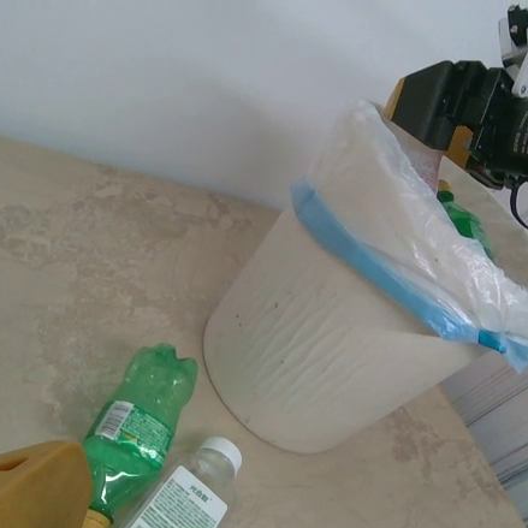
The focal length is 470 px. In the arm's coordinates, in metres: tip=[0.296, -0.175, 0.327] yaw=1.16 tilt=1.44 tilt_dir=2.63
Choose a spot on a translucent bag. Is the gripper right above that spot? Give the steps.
Translucent bag: at (462, 271)
Where the gripper would land: below the image
Gap right in the image ≈ 0.139 m
Gap up in the image ≈ 0.214 m
Image right, in the arm's axes = (cos(yaw), sin(yaw)) = (cos(1.16), sin(1.16)) = (0.399, 0.917)
Image up, in the arm's axes = (-sin(yaw), cos(yaw)) = (-0.917, 0.399)
Move = gap right × image right + gap up × image up = 0.139 × (0.399, 0.917) + 0.214 × (-0.917, 0.399) = (-0.141, 0.213) m
Target = tip + move = (0.296, -0.175) + (-0.141, 0.213) = (0.155, 0.038) m
Distance to move = √((-0.141)² + 0.213²) = 0.255 m
Lined up (within 0.02 m)? 0.255 ≥ 0.02, so no
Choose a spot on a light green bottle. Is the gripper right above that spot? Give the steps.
Light green bottle: at (131, 434)
Where the gripper would land: below the image
Gap right in the image ≈ 0.015 m
Gap up in the image ≈ 0.163 m
Image right, in the arm's axes = (cos(yaw), sin(yaw)) = (cos(1.16), sin(1.16)) = (0.399, 0.917)
Image up, in the arm's axes = (-sin(yaw), cos(yaw)) = (-0.917, 0.399)
Move = gap right × image right + gap up × image up = 0.015 × (0.399, 0.917) + 0.163 × (-0.917, 0.399) = (-0.143, 0.079) m
Target = tip + move = (0.296, -0.175) + (-0.143, 0.079) = (0.153, -0.096) m
Distance to move = √((-0.143)² + 0.079²) = 0.163 m
Lined up (within 0.02 m)? 0.163 ≥ 0.02, so no
